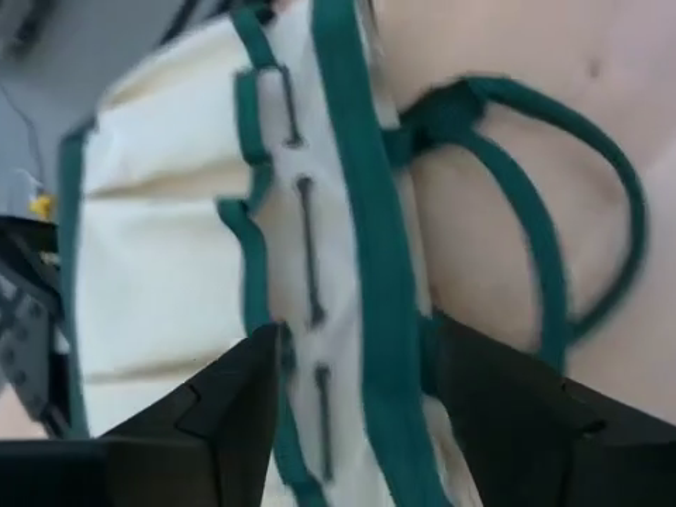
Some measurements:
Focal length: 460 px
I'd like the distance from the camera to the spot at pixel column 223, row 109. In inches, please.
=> 6.8 inches
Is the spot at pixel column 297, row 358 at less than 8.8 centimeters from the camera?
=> nope
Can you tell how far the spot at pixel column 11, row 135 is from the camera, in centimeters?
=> 177.1 centimeters
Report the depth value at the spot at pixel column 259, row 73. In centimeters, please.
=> 17.5 centimeters
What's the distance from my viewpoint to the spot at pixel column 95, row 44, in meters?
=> 1.619 meters
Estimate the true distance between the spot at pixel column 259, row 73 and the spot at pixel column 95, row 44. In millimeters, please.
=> 1820 millimeters
